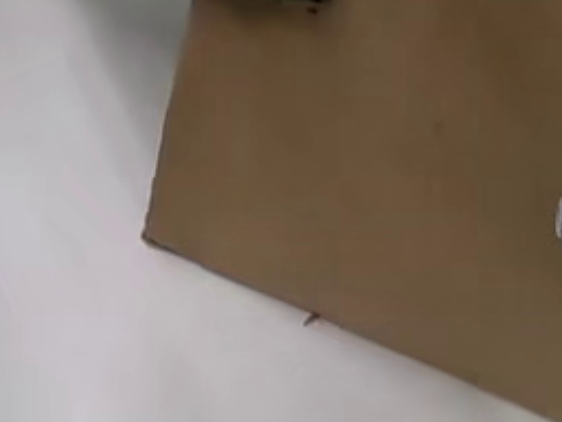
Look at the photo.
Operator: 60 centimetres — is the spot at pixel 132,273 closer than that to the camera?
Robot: Yes.
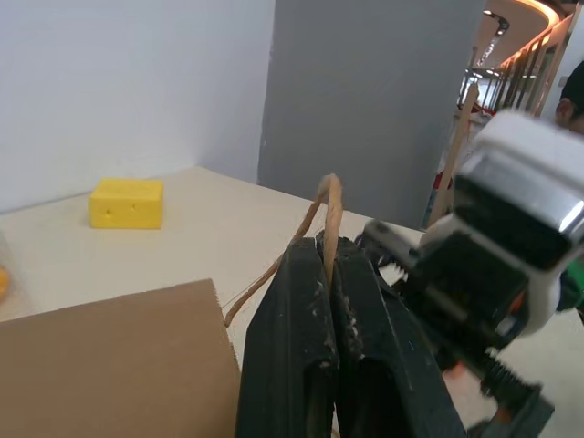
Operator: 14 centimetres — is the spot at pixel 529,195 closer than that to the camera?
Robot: Yes.
